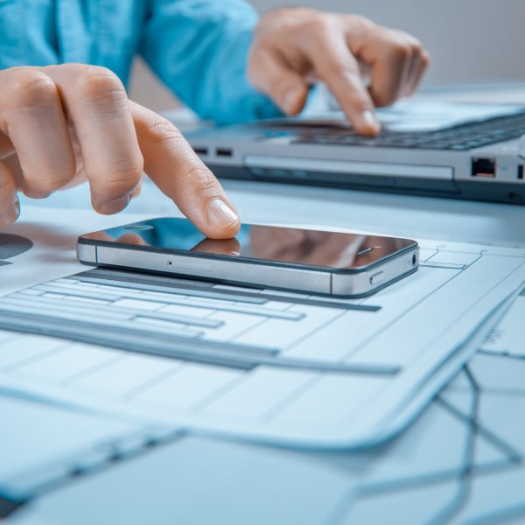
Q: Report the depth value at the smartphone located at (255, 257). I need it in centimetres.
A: 39.3
